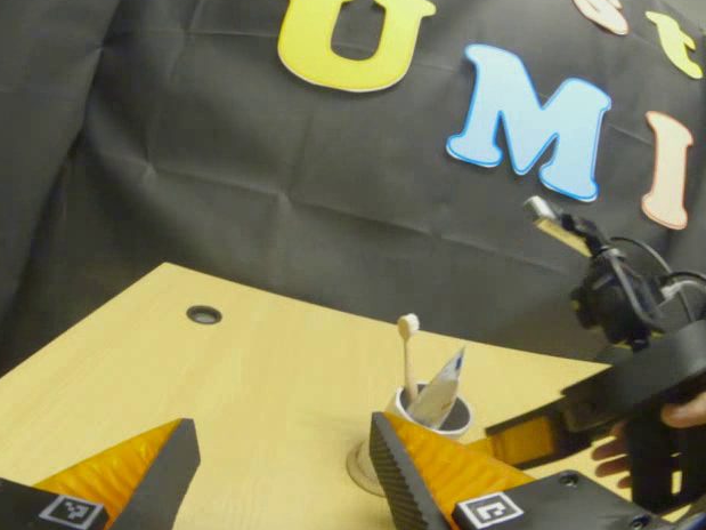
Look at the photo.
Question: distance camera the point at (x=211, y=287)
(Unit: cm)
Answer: roughly 71.9 cm

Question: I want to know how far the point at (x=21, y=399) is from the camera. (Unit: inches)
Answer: roughly 9.7 in

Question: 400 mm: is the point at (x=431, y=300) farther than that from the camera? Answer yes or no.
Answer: yes

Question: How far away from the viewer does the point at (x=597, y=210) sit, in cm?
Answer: roughly 84.6 cm

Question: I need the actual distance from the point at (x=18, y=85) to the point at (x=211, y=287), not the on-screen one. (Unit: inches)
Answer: roughly 28.3 in

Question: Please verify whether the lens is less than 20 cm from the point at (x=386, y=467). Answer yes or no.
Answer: yes

